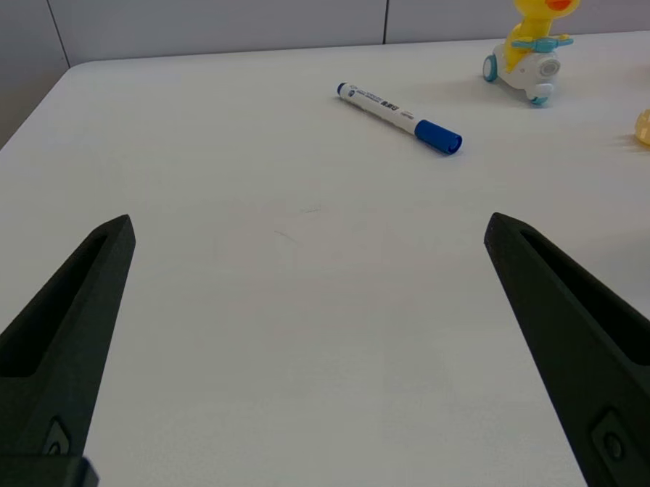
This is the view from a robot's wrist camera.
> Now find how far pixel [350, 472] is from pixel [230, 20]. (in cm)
Somewhere around 53.7 centimetres.
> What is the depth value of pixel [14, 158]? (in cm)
I'd estimate 39.3 centimetres.
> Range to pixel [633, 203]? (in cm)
Roughly 34.3 centimetres.
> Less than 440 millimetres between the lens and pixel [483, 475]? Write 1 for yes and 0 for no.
1
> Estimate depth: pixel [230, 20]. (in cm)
56.5 centimetres from the camera.
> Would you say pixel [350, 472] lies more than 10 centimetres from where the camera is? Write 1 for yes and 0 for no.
1
